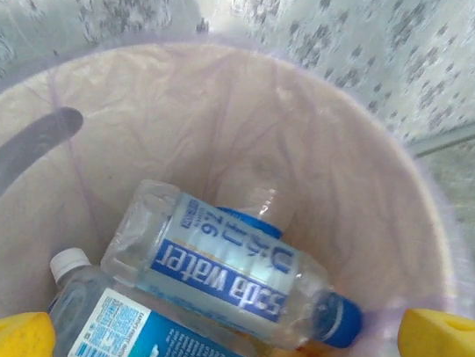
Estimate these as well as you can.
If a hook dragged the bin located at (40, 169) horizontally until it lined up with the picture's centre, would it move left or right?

right

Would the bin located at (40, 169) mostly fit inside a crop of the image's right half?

no

